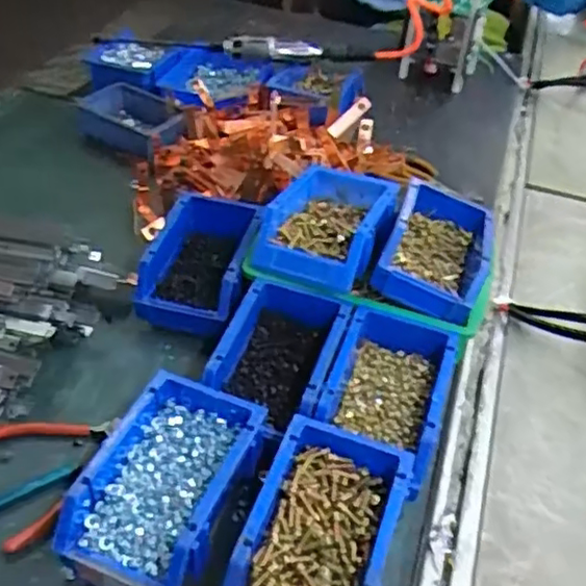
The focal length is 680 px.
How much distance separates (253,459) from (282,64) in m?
0.741

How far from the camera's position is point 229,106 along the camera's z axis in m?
0.994

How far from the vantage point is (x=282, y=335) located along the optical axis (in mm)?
673

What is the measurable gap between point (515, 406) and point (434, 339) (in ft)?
0.423

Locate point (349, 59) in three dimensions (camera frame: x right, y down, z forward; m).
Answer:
(0.088, -0.365, 1.061)

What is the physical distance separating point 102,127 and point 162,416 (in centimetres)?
57.5

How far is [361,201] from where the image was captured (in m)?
0.754

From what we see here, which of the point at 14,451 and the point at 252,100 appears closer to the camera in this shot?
the point at 14,451

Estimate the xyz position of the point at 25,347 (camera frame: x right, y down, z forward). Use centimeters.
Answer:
(-23.9, 4.8, 60.3)

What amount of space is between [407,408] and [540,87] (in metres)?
0.891

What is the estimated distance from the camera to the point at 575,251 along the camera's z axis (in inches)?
36.47

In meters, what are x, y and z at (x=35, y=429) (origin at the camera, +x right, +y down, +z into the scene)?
(-0.226, 0.120, 0.595)

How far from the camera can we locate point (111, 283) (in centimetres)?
72.7

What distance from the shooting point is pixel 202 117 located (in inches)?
38.11

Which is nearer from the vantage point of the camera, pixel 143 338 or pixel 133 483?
pixel 133 483

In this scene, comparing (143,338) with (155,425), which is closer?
(155,425)

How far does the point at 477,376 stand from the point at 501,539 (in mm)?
190

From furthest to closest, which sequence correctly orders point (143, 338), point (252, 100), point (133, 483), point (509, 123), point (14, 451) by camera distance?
point (509, 123)
point (252, 100)
point (143, 338)
point (14, 451)
point (133, 483)

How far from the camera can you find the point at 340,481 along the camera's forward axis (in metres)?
0.533

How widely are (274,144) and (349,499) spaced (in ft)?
1.627

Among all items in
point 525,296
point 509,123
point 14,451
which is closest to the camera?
point 14,451

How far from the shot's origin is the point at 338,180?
0.755 meters

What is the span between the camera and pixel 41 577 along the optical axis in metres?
0.506
